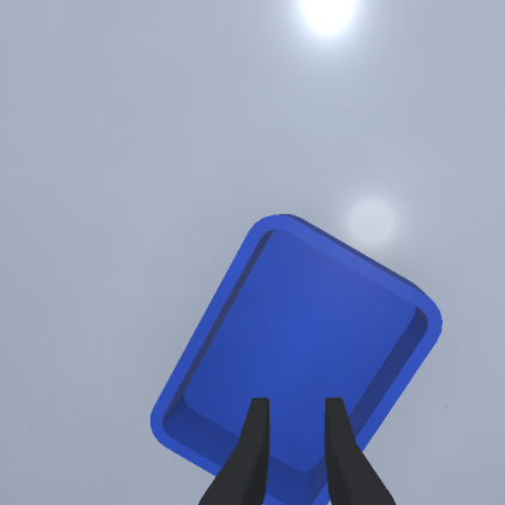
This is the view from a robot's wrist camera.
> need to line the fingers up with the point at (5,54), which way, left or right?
left
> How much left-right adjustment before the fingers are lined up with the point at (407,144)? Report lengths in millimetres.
45 millimetres right
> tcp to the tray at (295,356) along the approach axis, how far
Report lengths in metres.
0.031 metres
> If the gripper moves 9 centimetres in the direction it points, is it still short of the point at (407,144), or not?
no
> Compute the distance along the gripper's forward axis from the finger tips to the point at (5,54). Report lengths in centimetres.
7.0 centimetres
